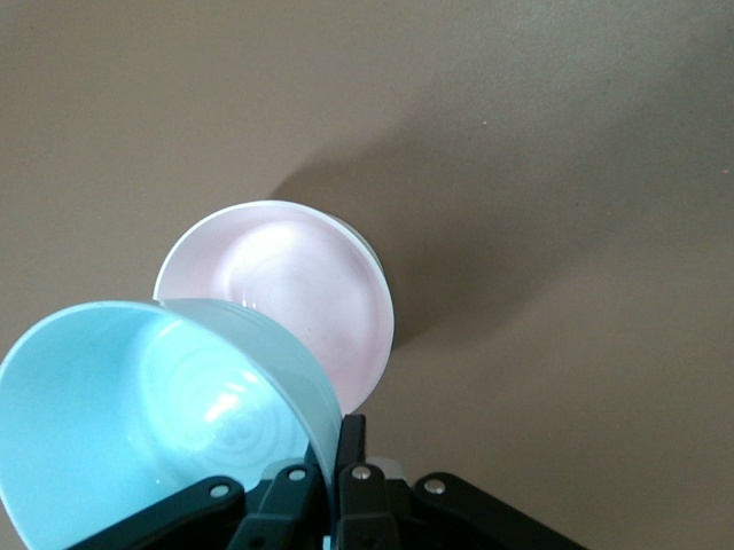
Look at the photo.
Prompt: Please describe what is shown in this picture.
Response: A black gripper is positioned at the rim of a light blue, cup-like container, with a pale pink container behind it on a plain brownish-grey surface.

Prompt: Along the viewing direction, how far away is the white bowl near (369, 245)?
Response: 256 millimeters

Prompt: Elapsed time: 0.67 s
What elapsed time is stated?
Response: The stated elapsed time is 0.67 s.

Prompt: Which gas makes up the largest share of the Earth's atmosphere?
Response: Nitrogen makes up the largest share of the Earth's atmosphere.

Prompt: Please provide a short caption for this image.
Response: Gripper with pale blue and pink containers

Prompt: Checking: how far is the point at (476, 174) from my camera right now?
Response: 239 millimeters

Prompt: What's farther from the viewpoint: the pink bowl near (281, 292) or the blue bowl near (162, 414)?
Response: The pink bowl

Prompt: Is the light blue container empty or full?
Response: The light blue container is empty.

